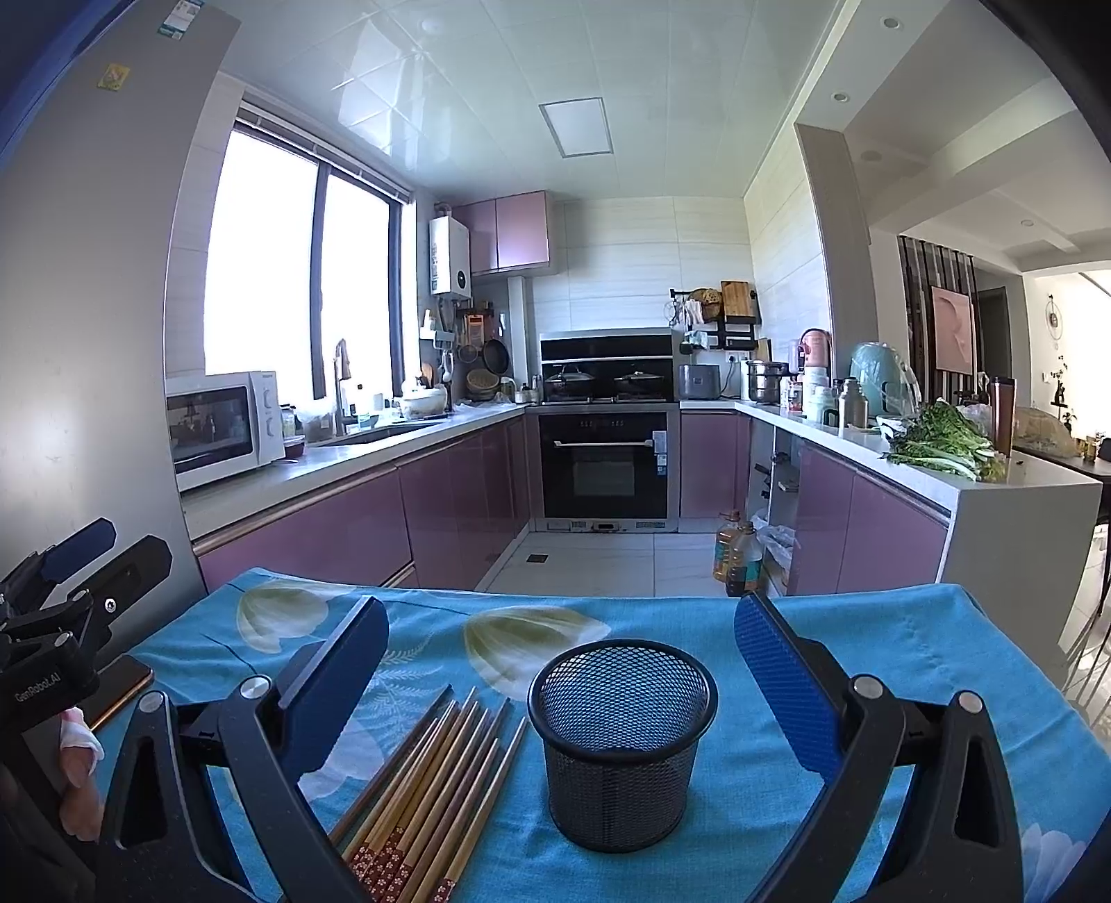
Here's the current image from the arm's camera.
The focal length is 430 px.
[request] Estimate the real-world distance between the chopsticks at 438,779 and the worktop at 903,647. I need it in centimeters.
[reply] 41.2 cm
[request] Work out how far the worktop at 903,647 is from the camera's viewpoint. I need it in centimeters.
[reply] 28.2 cm
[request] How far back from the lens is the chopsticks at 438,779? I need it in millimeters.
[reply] 222 mm
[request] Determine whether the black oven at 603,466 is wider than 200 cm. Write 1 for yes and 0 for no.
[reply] 0
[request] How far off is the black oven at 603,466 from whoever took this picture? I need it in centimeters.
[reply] 257.5 cm
